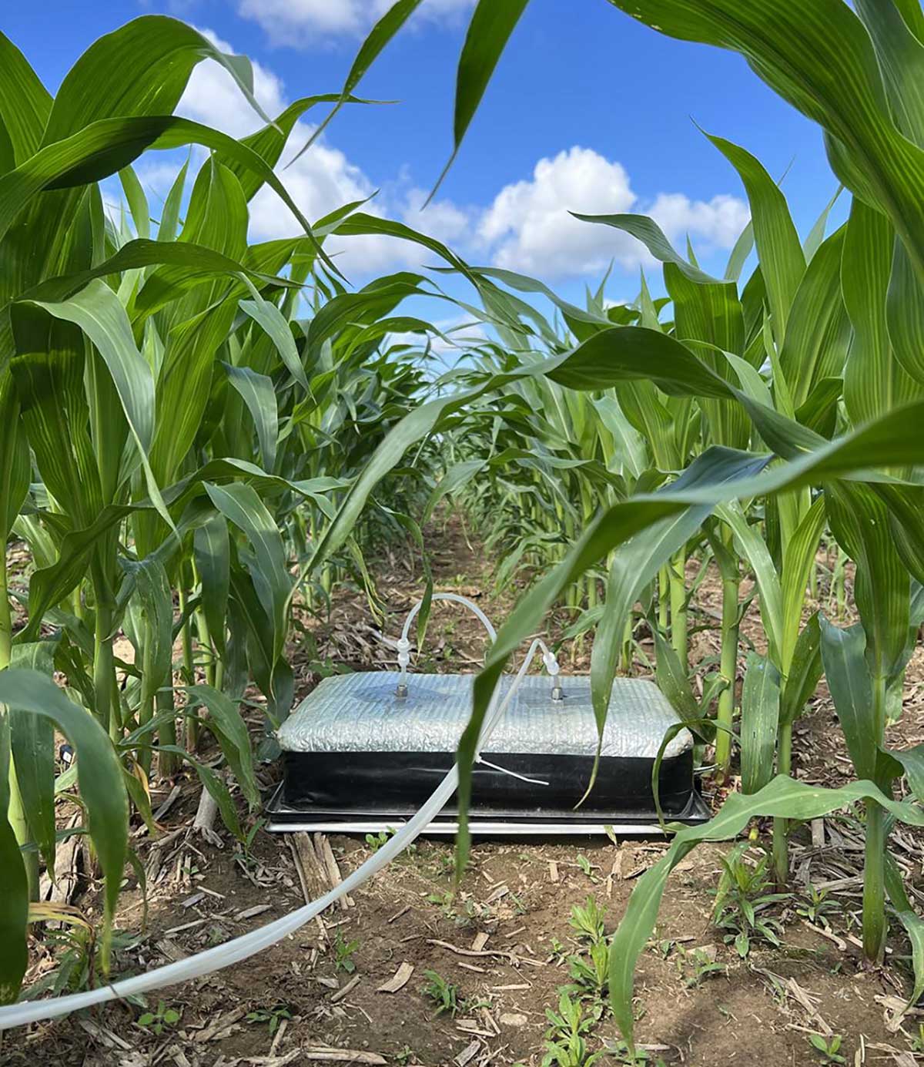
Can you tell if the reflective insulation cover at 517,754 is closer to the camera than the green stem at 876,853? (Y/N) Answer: N
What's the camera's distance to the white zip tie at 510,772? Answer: 1.35 meters
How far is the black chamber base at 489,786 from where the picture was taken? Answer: 1.36 meters
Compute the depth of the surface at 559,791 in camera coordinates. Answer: 1.36 meters
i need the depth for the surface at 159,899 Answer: 1.23 meters
